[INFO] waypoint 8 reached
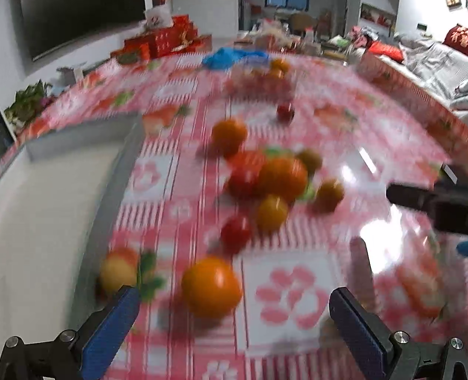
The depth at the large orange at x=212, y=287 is 11.0 cm.
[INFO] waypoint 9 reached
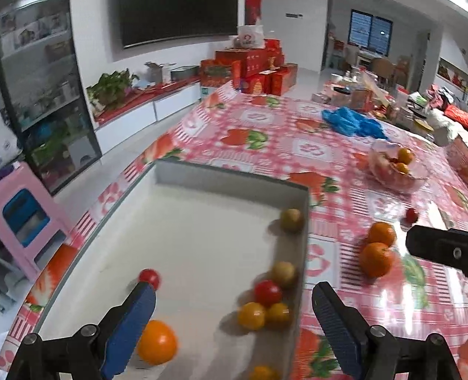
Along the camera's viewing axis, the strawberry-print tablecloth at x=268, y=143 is 42.2 cm out.
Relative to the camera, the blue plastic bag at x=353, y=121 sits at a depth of 49.7 cm.
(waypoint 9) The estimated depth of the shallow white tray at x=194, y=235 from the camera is 24.8 cm.
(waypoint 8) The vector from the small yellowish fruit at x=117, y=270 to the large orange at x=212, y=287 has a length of 6.6 cm.
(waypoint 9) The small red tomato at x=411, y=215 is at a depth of 26.4 cm.
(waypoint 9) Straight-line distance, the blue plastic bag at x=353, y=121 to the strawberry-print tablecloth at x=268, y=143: 25.8 cm.
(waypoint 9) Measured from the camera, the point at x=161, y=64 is 181.5 cm away.
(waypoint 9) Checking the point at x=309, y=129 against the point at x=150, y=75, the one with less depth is the point at x=309, y=129.
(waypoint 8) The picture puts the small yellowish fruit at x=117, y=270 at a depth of 12.7 cm.
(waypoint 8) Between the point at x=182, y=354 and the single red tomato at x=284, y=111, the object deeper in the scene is the single red tomato at x=284, y=111.
